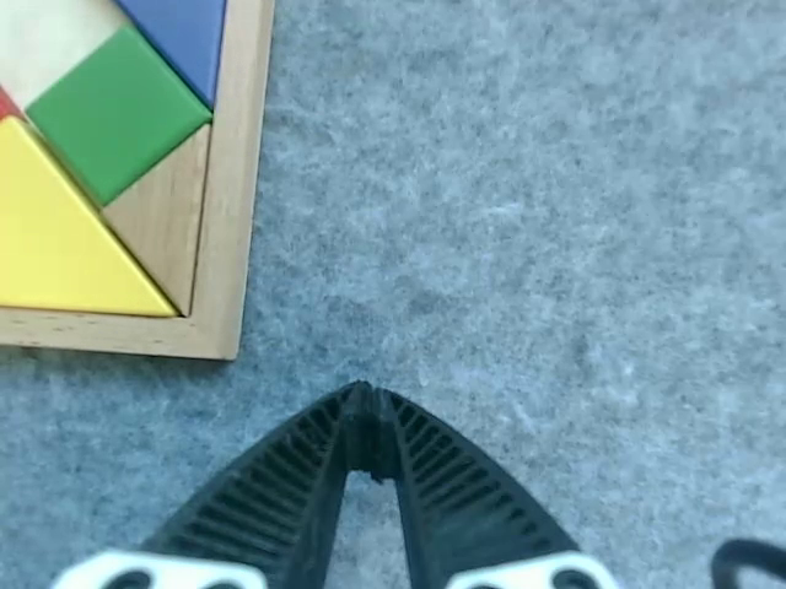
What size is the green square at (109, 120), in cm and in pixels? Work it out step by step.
Real size ≈ 3.5 cm
Endpoints: (61, 161), (170, 70)
Size in pixels = √((170 − 61)² + (161 − 70)²) = 142 px
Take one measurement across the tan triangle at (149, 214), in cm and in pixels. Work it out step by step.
Real size ≈ 2.3 cm
Endpoints: (105, 209), (199, 220)
Size in pixels = √((199 − 105)² + (220 − 209)²) = 95 px
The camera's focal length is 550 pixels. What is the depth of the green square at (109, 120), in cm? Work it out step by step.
Distance = focal length × real size / size in pixels = 550 × 3.5 / 142 = 13.6 cm
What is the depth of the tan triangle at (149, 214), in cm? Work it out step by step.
Distance = focal length × real size / size in pixels = 550 × 2.3 / 95 = 13.3 cm
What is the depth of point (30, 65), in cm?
14.9
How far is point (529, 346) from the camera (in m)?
0.14
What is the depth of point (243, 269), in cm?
13.8
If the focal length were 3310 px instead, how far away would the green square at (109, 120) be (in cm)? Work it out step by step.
Distance = focal length × real size / size in pixels = 3310 × 3.5 / 142 = 81.6 cm
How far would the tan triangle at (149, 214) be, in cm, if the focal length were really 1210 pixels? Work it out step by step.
Distance = focal length × real size / size in pixels = 1210 × 2.3 / 95 = 29.3 cm
